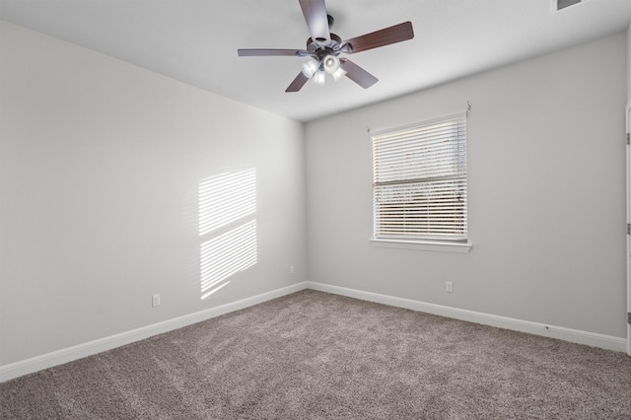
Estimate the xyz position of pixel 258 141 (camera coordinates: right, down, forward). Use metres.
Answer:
(-0.76, -0.92, 4.31)

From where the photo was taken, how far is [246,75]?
129 inches

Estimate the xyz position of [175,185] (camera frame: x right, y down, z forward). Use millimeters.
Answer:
(-1490, -256, 3389)

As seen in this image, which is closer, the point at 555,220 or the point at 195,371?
the point at 195,371

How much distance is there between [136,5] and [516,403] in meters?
3.59

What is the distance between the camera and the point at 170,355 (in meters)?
2.72

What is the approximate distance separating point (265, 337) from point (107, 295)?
1476mm

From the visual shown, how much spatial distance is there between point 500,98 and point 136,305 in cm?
412

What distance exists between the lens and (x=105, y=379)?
2342mm

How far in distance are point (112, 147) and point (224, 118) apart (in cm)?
132

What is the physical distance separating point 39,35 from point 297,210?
3325 millimetres

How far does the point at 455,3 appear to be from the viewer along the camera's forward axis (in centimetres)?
221

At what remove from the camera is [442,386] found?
2.18 m

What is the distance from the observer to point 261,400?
80.3 inches

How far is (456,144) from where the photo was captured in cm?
357

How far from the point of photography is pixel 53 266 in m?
2.57

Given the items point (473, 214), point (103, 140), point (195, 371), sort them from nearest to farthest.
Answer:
point (195, 371), point (103, 140), point (473, 214)

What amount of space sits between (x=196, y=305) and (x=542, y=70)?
13.8 feet

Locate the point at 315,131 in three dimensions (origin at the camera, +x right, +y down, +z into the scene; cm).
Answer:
(1, -119, 487)

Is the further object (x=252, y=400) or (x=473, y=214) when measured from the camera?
(x=473, y=214)

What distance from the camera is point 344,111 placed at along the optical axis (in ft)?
14.8

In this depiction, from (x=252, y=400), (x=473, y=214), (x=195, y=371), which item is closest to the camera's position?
(x=252, y=400)
